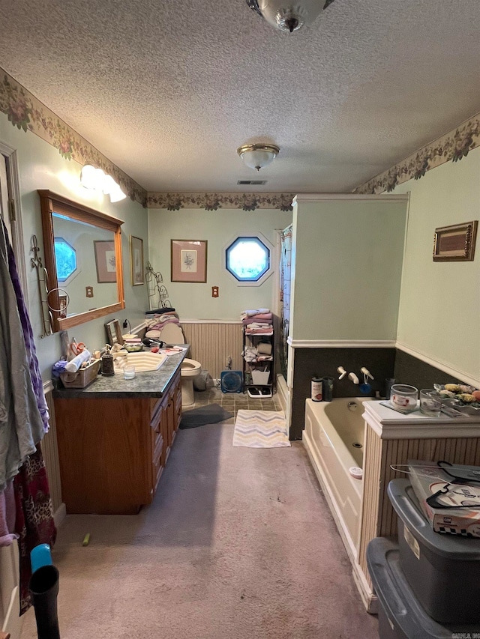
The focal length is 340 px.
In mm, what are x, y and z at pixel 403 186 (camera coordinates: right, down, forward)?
(1311, -1073, 2717)

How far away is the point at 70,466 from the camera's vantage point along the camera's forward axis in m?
2.02

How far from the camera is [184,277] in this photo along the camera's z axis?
4.13 meters

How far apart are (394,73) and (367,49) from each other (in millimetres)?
250

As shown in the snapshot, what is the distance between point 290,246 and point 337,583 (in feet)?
8.32

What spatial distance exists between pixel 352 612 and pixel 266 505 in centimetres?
75

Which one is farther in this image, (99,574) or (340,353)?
(340,353)

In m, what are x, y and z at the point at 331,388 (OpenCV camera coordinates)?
(0.76, 0.57, 2.81)

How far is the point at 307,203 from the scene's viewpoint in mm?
2664

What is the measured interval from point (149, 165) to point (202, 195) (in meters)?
1.15

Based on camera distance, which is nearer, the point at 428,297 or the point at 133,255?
the point at 428,297

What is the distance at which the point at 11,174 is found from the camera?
1570mm

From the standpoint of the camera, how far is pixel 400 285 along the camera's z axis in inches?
109

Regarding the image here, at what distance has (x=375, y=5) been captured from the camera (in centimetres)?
109

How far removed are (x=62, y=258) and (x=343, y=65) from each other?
1775mm

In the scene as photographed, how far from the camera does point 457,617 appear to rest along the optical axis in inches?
44.5

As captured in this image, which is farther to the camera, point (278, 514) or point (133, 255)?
point (133, 255)

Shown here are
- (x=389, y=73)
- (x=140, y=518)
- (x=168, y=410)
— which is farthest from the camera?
(x=168, y=410)

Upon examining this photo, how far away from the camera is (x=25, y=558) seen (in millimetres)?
1475

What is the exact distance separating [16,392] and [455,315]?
7.51 ft

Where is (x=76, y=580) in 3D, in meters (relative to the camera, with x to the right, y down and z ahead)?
(-0.80, 1.27, 1.64)

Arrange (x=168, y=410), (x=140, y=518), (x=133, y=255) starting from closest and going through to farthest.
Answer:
(x=140, y=518) < (x=168, y=410) < (x=133, y=255)

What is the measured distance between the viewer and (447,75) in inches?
58.6
